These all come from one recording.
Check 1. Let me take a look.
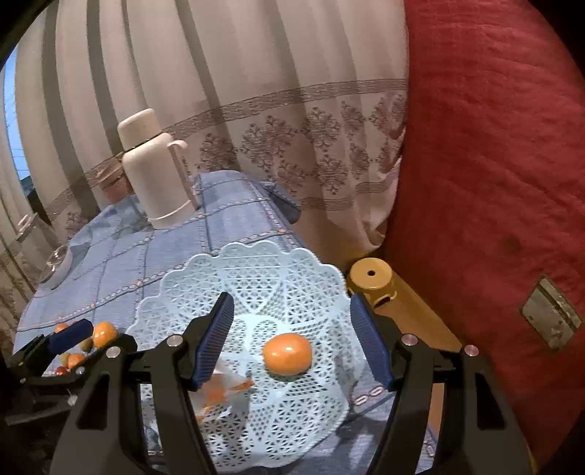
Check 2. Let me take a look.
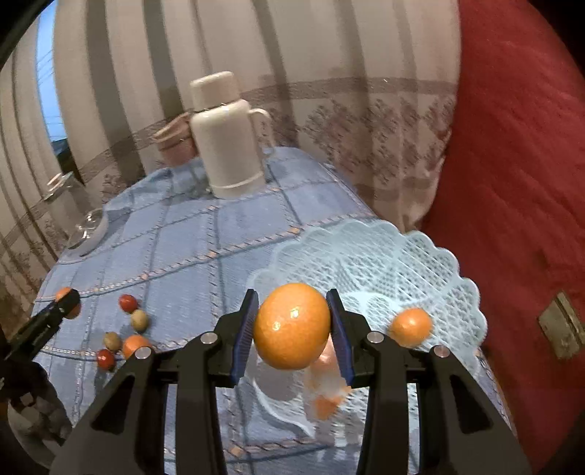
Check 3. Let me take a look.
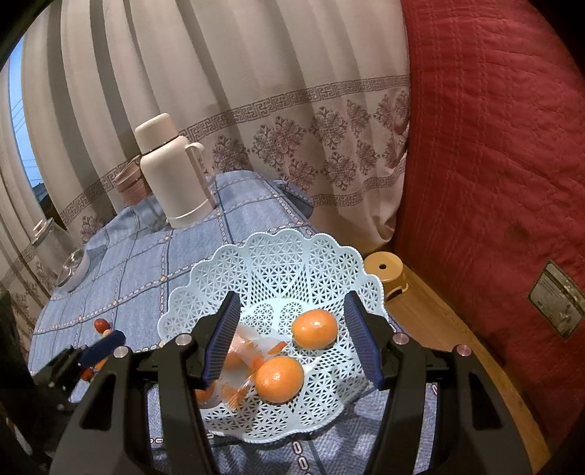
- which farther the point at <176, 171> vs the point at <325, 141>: The point at <325, 141>.
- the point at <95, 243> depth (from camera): 50.3 cm.
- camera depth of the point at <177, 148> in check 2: 36.9 cm.
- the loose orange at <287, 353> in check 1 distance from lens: 16.0 cm.
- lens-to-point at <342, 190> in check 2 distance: 40.1 cm.
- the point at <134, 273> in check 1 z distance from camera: 31.7 cm.
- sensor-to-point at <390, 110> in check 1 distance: 69.8 cm.
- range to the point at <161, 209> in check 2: 44.9 cm.
